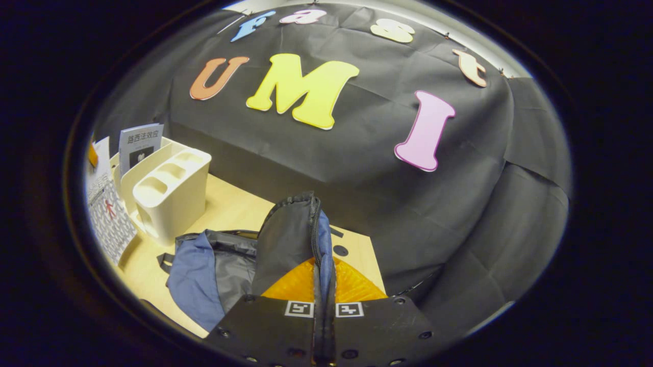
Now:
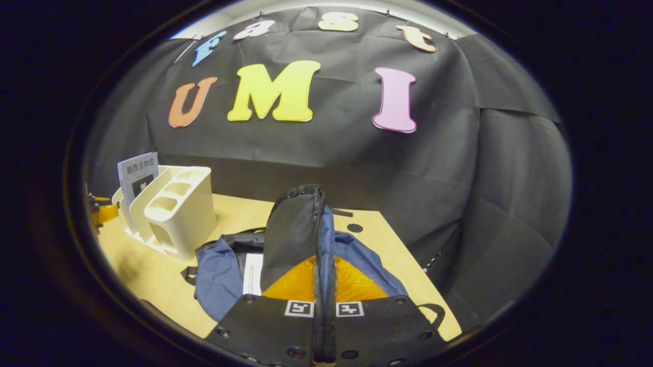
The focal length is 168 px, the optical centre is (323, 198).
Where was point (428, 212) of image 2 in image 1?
[416, 250]
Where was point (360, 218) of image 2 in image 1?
[348, 241]
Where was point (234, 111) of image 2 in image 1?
[255, 98]
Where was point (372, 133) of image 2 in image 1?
[389, 161]
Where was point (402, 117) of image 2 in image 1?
[426, 153]
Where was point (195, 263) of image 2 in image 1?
[172, 251]
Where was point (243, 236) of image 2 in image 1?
[227, 237]
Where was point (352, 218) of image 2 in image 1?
[341, 239]
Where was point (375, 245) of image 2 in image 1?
hidden
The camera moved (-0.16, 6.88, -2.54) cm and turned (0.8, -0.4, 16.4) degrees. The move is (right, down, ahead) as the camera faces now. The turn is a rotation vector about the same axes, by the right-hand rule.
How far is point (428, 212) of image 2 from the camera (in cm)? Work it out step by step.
Match in image 1: (416, 250)
Lens distortion: too large to triangulate
Depth ≈ 61.7 cm
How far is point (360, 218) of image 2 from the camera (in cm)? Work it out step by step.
Match in image 1: (348, 241)
Lens distortion: too large to triangulate
Depth ≈ 61.4 cm
